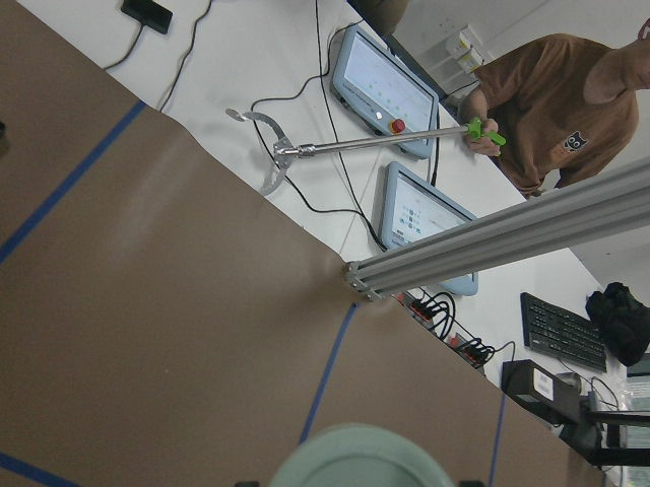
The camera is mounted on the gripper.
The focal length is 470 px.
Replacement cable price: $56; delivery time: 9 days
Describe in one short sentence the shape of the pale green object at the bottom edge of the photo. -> It is round, with a curved rim.
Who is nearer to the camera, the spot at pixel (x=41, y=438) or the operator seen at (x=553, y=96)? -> the spot at pixel (x=41, y=438)
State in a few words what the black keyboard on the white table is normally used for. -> Typing on a computer
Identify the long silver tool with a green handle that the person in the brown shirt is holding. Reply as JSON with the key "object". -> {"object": "reacher grabber"}
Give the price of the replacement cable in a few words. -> $56
